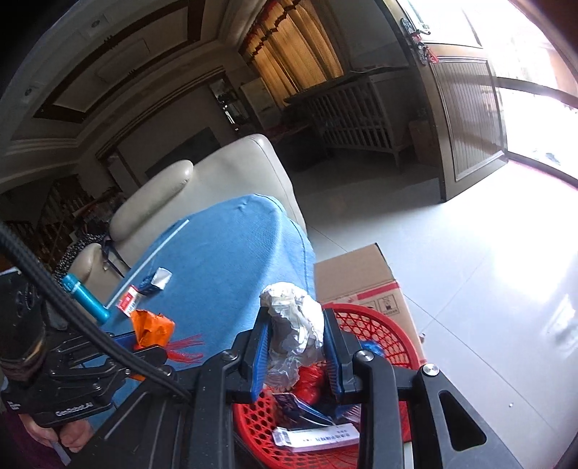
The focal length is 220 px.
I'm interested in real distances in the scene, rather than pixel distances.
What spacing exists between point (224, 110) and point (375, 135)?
383.1 cm

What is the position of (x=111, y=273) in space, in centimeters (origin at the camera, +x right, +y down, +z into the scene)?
(-94.6, 10.1, 87.2)

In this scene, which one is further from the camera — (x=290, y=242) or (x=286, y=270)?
(x=290, y=242)

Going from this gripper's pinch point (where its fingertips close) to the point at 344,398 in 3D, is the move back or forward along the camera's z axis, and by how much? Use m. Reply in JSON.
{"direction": "back", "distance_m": 0.065}

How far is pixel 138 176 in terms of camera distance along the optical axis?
3.782 m

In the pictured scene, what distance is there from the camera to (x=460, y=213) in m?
1.021

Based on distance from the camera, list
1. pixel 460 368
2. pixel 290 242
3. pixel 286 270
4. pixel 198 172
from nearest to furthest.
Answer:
1. pixel 286 270
2. pixel 290 242
3. pixel 460 368
4. pixel 198 172

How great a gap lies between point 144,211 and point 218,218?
0.452m

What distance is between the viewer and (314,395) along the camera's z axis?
11.19 inches

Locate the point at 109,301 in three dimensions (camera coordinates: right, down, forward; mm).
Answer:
(-773, 199, 686)

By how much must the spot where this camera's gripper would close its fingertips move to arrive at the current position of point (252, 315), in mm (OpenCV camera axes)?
(-59, 53, 181)

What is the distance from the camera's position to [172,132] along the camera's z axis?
3.726 meters

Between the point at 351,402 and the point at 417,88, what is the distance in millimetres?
2205

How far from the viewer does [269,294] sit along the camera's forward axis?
11.3cm

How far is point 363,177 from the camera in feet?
6.031

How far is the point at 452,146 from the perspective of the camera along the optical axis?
3.072 ft

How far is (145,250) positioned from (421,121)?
6.628ft

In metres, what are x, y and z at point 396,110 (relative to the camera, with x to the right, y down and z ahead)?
(0.825, -1.146, 1.360)

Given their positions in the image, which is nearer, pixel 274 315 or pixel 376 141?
pixel 274 315

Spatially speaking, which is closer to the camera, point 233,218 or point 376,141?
point 233,218

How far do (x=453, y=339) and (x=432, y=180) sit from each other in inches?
48.20

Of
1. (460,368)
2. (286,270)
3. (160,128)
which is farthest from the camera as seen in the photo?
(160,128)

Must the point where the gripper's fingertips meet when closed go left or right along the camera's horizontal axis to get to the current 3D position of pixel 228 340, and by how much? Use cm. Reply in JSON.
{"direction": "left", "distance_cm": 8.9}

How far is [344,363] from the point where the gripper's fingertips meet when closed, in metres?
0.058

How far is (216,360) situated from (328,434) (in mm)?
275

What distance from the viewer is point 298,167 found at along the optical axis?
2.679 m

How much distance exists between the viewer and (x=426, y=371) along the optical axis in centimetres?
6.1
